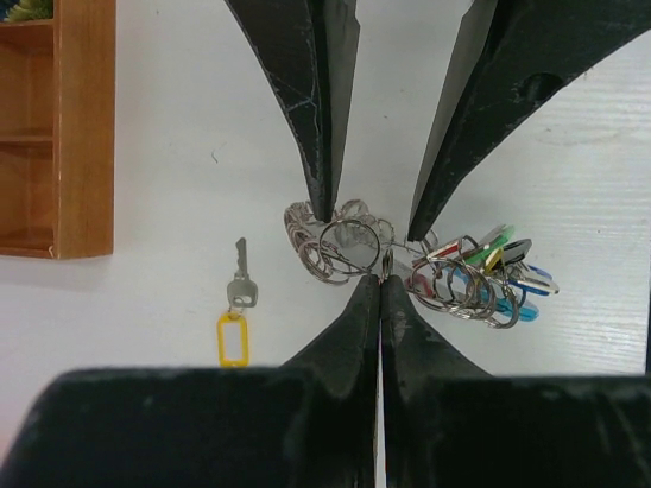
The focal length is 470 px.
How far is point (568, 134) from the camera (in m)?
0.29
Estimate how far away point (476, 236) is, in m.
0.31
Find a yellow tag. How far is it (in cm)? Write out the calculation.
Position in the image: (231, 317)
Endpoints: (218, 340), (248, 338)
Size in pixels = √((248 − 218)² + (340 − 338)²) = 30 px
Physical size ≈ 2.4 cm
Distance from the camera = focal length × physical size / size in pixels = 470 × 2.4 / 30 = 37.6 cm
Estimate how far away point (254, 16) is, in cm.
8.3
